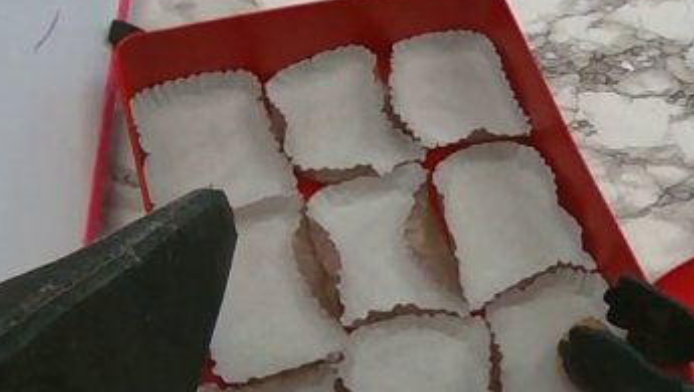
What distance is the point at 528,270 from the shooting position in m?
0.43

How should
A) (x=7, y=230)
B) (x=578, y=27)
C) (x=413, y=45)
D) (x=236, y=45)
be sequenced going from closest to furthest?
(x=7, y=230) < (x=236, y=45) < (x=413, y=45) < (x=578, y=27)

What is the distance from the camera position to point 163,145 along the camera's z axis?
1.519 ft

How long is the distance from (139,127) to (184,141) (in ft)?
0.07

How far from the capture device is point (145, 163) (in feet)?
1.48

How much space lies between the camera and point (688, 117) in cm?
50.0

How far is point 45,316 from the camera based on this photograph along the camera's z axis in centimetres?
10.1

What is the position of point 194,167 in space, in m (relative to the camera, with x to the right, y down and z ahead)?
(-0.074, -0.015, 0.463)

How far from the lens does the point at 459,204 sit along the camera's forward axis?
1.482 ft

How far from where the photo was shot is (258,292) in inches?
16.85

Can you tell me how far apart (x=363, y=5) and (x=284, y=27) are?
43 millimetres

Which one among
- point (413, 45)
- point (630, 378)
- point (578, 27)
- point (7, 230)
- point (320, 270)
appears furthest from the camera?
point (578, 27)

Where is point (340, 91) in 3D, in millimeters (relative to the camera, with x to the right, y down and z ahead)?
(-2, -57, 480)

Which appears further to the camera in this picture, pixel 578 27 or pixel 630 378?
pixel 578 27

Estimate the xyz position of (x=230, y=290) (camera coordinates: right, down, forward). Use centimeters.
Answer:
(-5.1, 4.2, 42.8)

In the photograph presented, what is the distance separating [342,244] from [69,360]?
337mm

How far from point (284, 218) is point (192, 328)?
30.8 centimetres

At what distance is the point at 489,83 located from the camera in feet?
1.59

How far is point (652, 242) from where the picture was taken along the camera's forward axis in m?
0.46

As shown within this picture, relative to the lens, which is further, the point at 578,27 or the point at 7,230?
the point at 578,27

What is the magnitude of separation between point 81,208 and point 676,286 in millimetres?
293

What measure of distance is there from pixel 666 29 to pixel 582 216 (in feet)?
0.59
